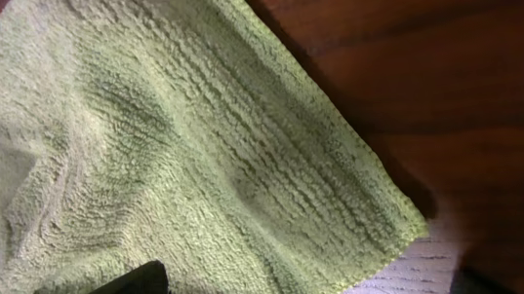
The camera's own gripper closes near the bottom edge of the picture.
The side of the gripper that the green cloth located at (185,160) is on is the left.
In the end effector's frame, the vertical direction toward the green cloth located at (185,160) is up.
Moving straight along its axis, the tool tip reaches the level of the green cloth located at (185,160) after 4.6cm.
